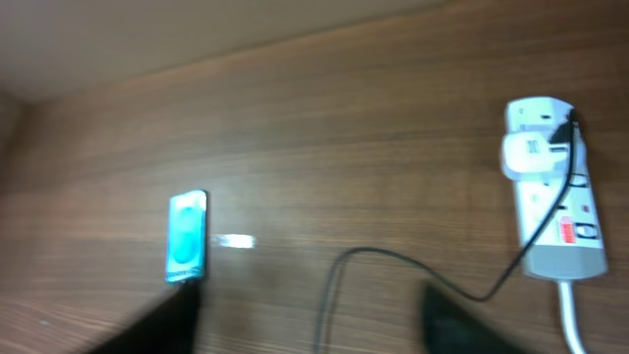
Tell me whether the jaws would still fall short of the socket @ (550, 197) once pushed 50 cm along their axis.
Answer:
Nope
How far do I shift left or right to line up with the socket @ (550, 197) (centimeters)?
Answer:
25.0 cm right
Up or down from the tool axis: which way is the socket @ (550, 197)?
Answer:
Down
